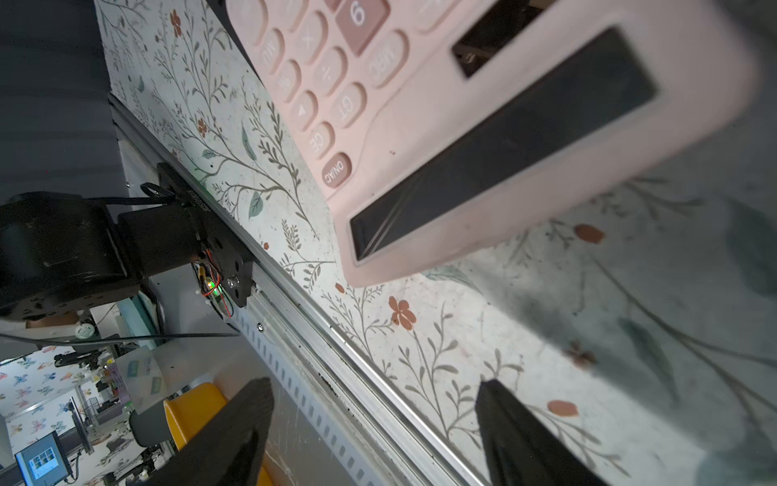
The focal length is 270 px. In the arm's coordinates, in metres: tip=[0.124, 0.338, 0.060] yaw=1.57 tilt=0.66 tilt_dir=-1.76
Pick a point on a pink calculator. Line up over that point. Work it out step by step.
Pink calculator: at (465, 114)
Going straight down, the gripper lands at: (446, 314)
Error right in the image ~ 0.014 m
Error up in the image ~ 0.084 m
Image right, in the arm's axes = (cos(yaw), sin(yaw)) = (cos(1.57), sin(1.57)) = (0.001, 1.000)
Image up, in the arm's axes = (-sin(yaw), cos(yaw)) = (-1.000, 0.001)
Move = error right * image right + error up * image up = 0.014 * (0.001, 1.000) + 0.084 * (-1.000, 0.001) = (-0.084, 0.014) m
Target = tip + move = (0.124, 0.338) + (-0.084, 0.014) = (0.040, 0.352) m
Distance to move = sqrt((-0.084)**2 + 0.014**2) = 0.085 m
Lined up before moving (within 0.02 m)? 0.085 >= 0.02, so no
